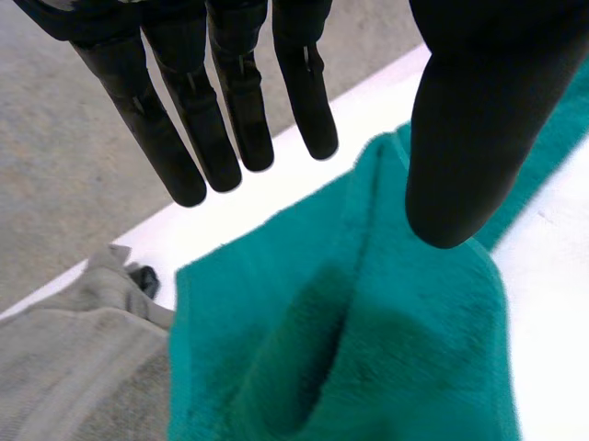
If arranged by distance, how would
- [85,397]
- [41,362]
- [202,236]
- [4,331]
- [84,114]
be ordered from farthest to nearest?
[84,114]
[202,236]
[4,331]
[41,362]
[85,397]

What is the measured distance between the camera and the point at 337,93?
2.608ft

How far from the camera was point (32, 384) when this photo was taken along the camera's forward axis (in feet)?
0.81

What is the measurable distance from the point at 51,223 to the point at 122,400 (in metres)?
0.47

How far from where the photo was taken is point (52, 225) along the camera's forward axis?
0.58 metres

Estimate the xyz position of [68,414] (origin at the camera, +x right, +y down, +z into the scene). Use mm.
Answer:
(-137, 116, 217)

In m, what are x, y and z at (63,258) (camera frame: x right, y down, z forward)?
(-0.386, 0.059, 0.598)

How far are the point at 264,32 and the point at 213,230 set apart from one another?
1.398ft

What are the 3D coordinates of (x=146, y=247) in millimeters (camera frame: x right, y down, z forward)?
(-217, 35, 527)

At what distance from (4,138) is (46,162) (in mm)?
59

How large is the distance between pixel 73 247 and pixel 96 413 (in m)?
0.47

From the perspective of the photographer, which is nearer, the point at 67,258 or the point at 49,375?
the point at 49,375

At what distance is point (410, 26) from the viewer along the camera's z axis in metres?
0.86

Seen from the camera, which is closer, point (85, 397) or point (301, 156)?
point (85, 397)

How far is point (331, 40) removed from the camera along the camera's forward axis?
2.488 ft

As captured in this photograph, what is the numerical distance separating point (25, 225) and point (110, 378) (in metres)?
0.46

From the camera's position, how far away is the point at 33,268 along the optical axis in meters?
0.58

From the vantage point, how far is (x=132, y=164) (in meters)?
0.62

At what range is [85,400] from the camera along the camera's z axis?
22.3cm

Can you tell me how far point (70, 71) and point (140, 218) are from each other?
0.25 meters

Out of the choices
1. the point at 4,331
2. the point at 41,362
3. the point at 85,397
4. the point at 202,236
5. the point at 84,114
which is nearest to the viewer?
the point at 85,397

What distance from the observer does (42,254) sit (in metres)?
0.58

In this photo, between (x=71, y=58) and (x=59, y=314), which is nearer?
(x=59, y=314)
